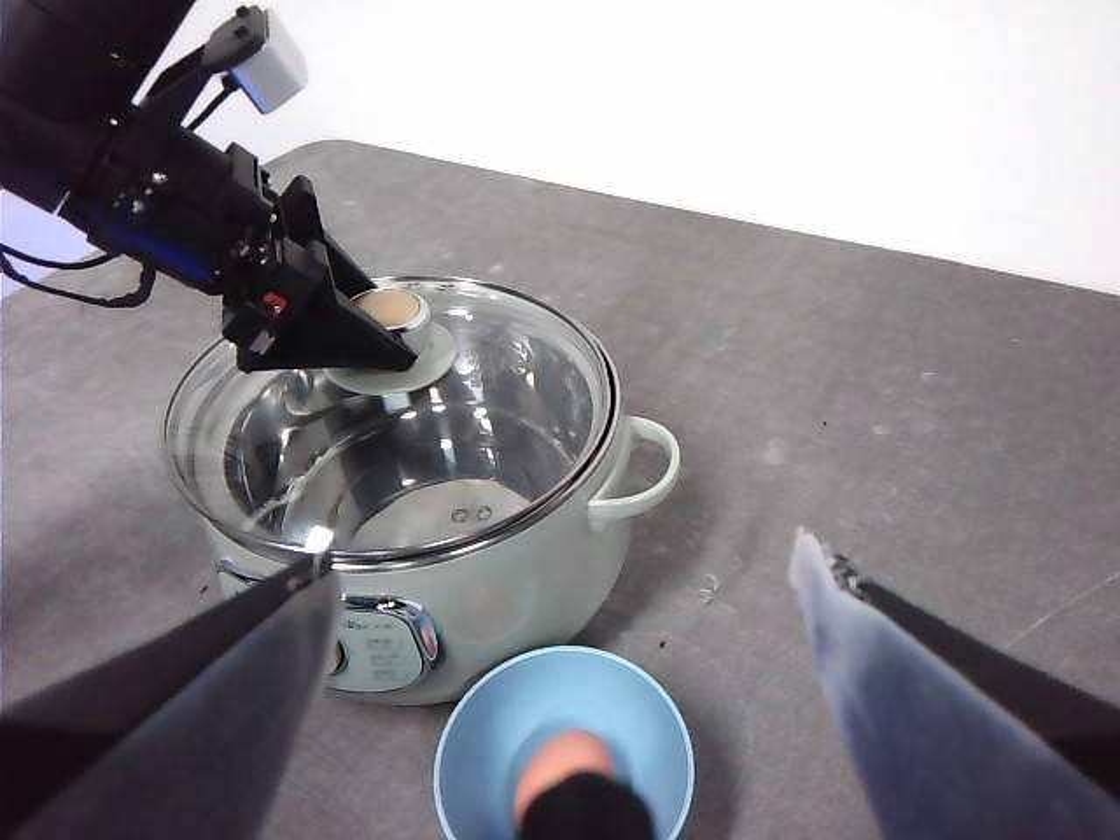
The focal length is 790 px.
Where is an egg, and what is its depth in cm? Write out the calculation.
Location: (555, 760)
Opposite edges: (515, 793), (605, 742)
Span in pixels = √((605 − 515)² + (793 − 742)²) = 103 px
Real span ≈ 4.9 cm
Depth = focal length × real span / span in pixels = 790 × 4.9 / 103 = 37.6 cm
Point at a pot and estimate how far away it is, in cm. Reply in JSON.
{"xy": [524, 576], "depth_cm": 38.5}
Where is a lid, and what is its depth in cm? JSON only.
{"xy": [506, 392], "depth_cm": 51.1}
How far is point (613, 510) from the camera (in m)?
0.397
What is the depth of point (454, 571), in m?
0.363
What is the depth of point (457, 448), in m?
0.532
